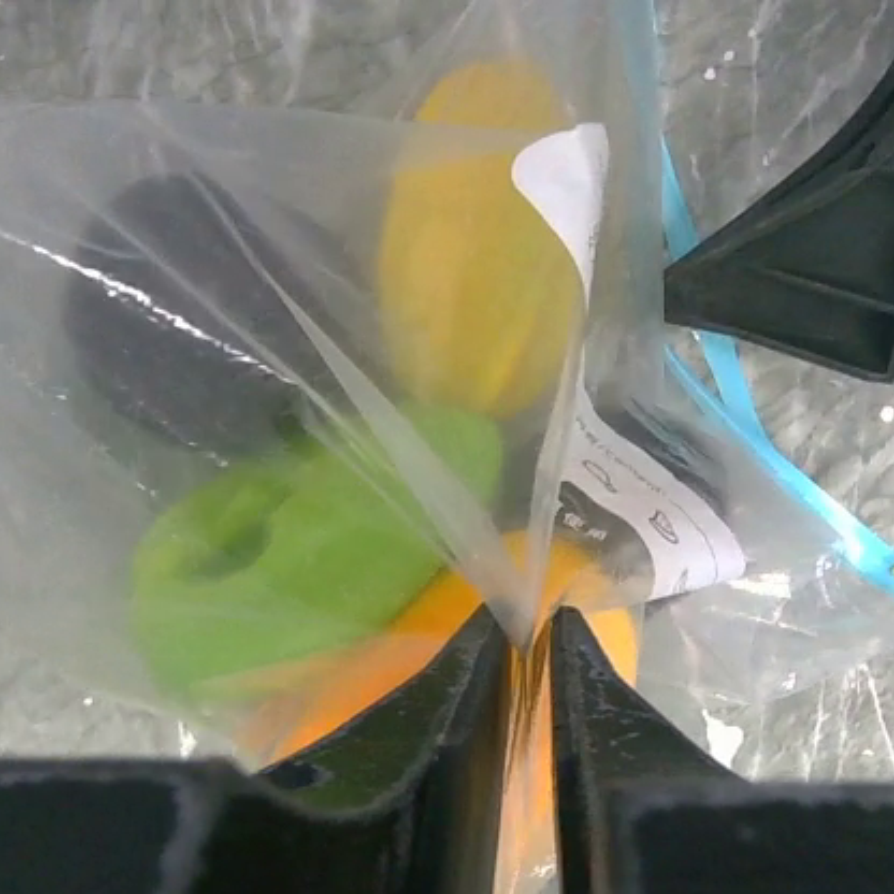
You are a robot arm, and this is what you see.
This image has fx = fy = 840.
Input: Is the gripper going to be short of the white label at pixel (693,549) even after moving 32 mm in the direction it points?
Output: yes
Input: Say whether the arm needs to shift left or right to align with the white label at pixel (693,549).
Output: Pretty sure it's right.
